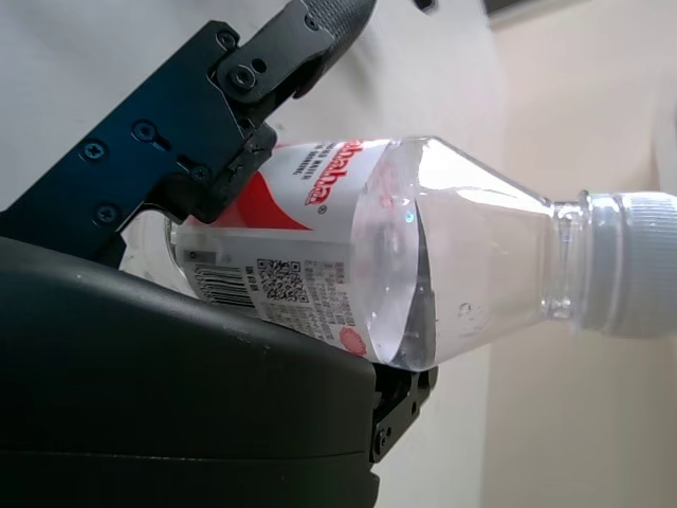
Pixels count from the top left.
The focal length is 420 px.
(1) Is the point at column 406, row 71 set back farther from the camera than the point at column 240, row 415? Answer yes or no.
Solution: yes
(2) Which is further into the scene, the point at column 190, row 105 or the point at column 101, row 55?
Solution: the point at column 101, row 55
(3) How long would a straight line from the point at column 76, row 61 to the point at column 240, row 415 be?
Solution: 0.153 metres
